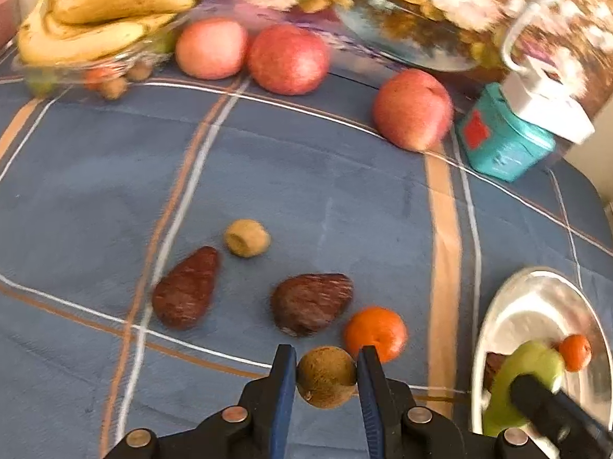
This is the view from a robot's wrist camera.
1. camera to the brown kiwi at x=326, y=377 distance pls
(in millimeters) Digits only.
108
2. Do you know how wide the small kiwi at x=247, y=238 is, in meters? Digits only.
0.026
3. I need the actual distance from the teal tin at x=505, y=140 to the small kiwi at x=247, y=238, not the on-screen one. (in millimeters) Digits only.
257
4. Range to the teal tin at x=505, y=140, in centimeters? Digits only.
25.7
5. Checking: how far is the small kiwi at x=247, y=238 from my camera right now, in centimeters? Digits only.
18.7
